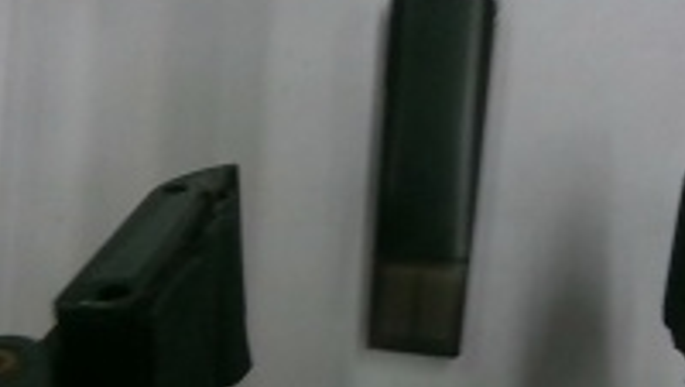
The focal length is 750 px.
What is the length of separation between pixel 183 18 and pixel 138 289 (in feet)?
0.260

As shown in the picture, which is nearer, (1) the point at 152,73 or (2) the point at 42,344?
(2) the point at 42,344

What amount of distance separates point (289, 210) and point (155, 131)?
0.029 meters

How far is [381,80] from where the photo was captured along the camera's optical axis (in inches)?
5.19

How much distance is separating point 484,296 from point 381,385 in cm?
2.4

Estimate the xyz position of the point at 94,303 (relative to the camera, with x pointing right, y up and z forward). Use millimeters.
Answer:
(-22, -10, 69)

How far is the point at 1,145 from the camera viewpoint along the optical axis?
14.2 centimetres

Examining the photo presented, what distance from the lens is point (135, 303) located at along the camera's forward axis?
69mm

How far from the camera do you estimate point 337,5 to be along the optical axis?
0.439 feet

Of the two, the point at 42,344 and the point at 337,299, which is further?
the point at 337,299

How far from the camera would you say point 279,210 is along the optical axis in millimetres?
134

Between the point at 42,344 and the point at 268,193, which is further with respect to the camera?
the point at 268,193

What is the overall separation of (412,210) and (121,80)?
2.35 inches

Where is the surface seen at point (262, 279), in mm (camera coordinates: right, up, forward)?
(-14, -15, 133)

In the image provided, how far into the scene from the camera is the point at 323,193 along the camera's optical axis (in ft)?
0.434

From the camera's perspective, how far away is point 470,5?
0.400ft

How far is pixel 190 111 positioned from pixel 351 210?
3.5cm

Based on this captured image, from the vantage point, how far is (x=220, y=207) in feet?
0.300

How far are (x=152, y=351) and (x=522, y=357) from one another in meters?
0.075

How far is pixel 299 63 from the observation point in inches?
5.29

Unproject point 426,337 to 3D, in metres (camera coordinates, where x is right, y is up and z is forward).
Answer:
(0.014, -0.024, 0.121)
